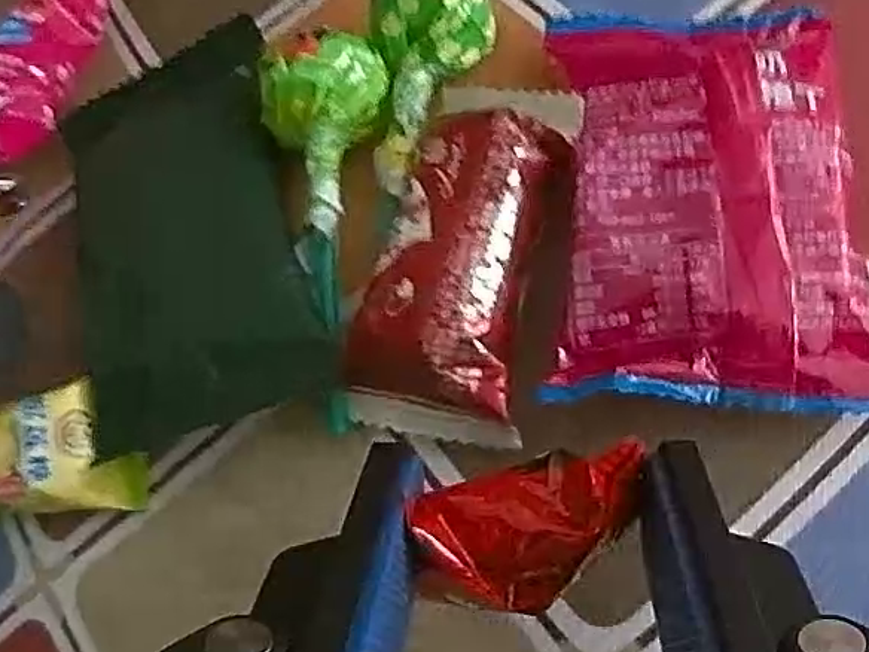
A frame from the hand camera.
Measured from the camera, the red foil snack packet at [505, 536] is 104 millimetres away.
